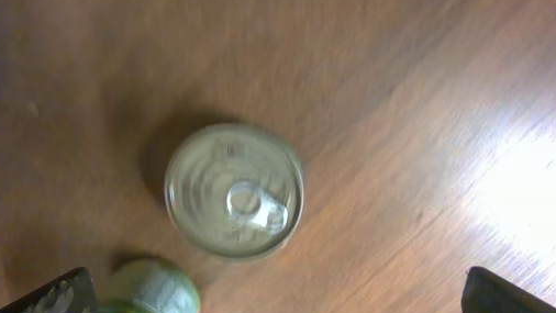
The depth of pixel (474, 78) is 205mm.
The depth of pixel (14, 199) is 237mm.
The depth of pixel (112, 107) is 221mm.
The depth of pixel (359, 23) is 203mm.
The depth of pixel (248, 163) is 191mm.
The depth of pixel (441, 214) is 221mm.
